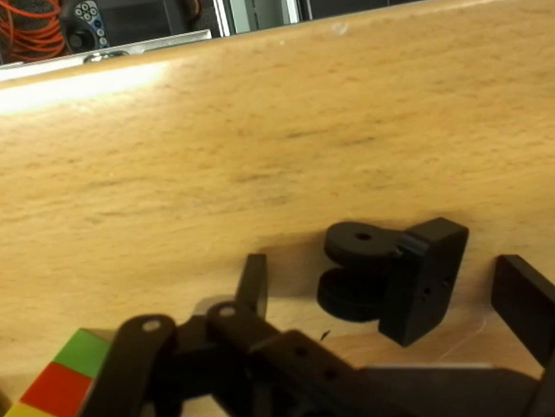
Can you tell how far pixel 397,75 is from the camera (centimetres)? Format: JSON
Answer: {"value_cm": 13.2}
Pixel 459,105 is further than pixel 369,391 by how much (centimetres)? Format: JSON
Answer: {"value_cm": 5.7}
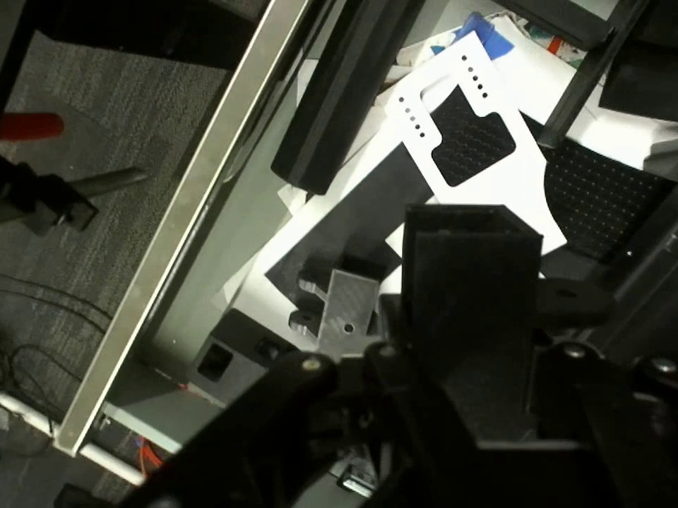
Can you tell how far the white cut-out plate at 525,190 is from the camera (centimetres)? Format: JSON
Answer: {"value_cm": 33.1}
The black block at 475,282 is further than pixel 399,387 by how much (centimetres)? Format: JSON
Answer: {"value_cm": 3.2}
